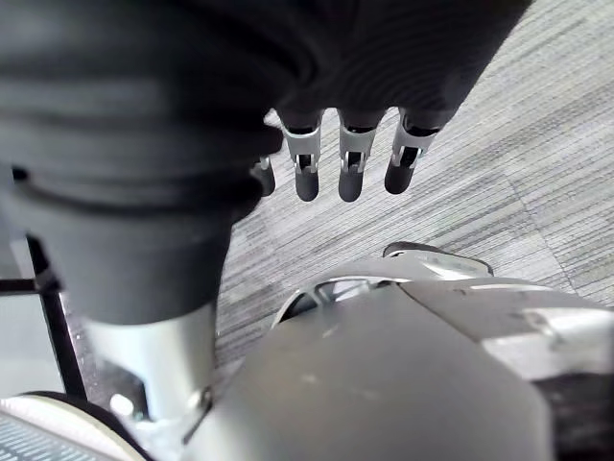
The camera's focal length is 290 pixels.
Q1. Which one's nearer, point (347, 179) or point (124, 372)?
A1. point (124, 372)

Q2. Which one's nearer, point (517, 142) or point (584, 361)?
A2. point (584, 361)

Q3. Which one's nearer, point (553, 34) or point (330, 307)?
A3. point (330, 307)

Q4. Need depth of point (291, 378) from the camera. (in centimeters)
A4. ~8.8 cm

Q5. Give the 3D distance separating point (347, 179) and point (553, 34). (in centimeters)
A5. ~63.4 cm

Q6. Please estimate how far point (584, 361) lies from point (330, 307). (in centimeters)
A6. ~8.0 cm

